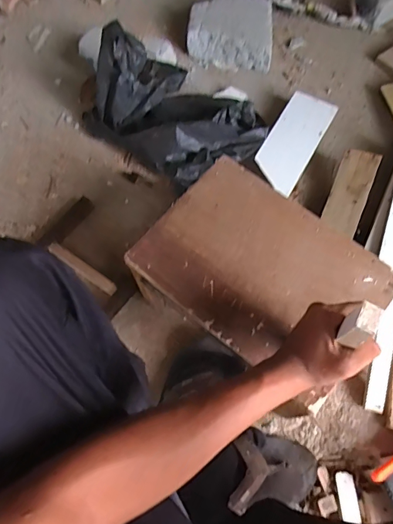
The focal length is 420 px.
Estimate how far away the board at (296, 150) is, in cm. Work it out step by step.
Opposite edges: (324, 100), (273, 188)
Physical size ~ 21.4 cm
Apparent size = sqrt((324 - 273)**2 + (188 - 100)**2) = 102 px
Depth = focal length * physical size / apparent size = 420 * 21.4 / 102 = 88.1 cm
